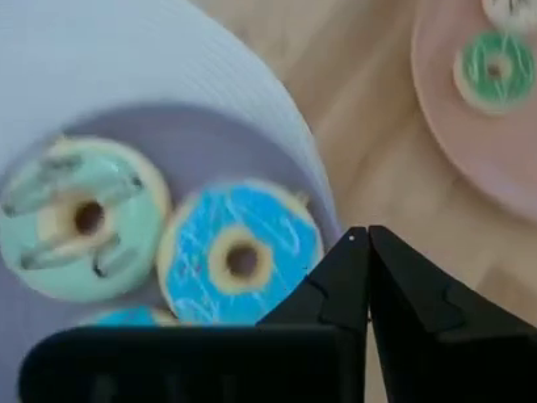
Fingers open to 0.04 metres. Is the small blue-iced donut near (x=84, y=202) narrow enough for them?
=> No
Which lateral direction should the small blue-iced donut near (x=84, y=202) be displaced in so that it is horizontally centred in the frame, the camera remaining stationary?
=> Right
